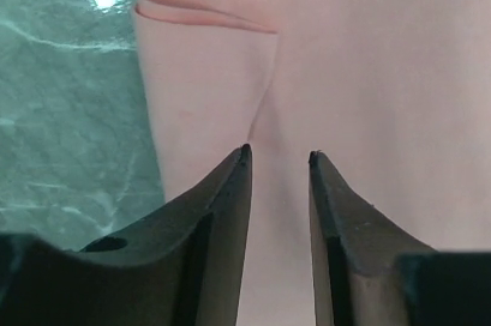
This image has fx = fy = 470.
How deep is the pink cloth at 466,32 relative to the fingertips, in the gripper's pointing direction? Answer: about 8.3 centimetres
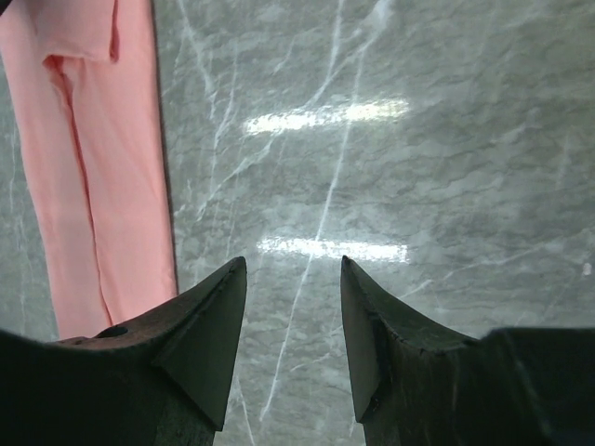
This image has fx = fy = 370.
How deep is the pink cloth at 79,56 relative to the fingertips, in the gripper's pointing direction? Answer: about 26.0 centimetres
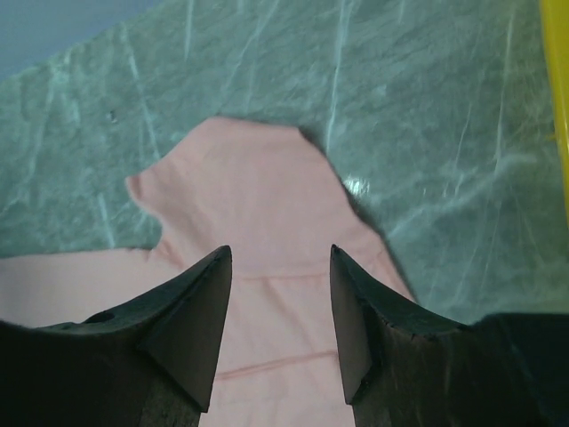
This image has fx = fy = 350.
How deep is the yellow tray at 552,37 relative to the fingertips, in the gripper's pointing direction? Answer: about 8.7 centimetres
